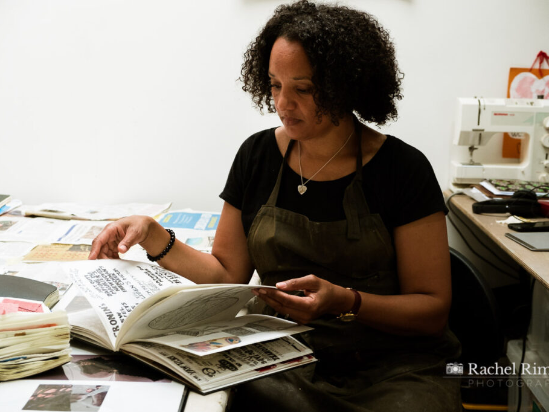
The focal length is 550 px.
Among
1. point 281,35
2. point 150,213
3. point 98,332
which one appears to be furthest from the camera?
point 150,213

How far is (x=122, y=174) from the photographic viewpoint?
2.54m

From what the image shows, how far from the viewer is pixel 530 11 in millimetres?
2243

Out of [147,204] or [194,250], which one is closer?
[194,250]

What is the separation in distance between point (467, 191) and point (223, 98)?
1104 mm

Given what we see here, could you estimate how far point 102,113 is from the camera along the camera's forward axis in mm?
2488

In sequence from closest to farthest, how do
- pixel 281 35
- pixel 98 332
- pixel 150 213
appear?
pixel 98 332 → pixel 281 35 → pixel 150 213

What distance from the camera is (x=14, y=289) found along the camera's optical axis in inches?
43.1

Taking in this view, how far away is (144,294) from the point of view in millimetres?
997

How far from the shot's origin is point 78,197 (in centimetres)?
257

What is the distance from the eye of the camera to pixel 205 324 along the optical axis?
1010 millimetres

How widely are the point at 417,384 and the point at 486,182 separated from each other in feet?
4.12

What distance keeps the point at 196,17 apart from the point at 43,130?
857mm

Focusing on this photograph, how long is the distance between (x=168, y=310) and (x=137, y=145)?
5.66 feet

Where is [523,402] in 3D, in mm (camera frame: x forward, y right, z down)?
(1719, 779, 616)

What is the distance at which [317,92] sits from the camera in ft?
4.02

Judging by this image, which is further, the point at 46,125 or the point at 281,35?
the point at 46,125

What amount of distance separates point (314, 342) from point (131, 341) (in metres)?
0.48

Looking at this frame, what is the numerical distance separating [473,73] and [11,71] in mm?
2007

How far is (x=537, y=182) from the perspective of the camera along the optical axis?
7.04 ft

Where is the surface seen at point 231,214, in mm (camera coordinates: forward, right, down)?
(1415, -109, 22)

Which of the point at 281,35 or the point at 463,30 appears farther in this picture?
the point at 463,30

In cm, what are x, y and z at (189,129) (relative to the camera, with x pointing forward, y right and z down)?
(248, -38, -34)
